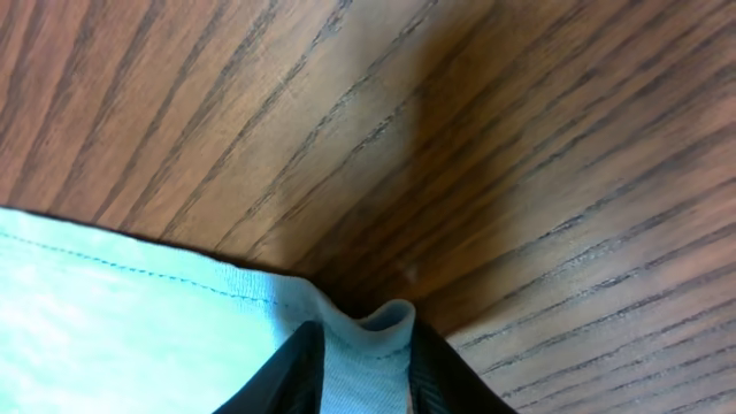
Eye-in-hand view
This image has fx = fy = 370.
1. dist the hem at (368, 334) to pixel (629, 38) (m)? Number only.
0.082
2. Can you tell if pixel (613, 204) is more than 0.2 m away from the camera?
no
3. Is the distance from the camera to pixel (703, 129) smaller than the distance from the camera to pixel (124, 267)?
yes
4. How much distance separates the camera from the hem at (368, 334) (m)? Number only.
0.093
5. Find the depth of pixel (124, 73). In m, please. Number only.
0.085
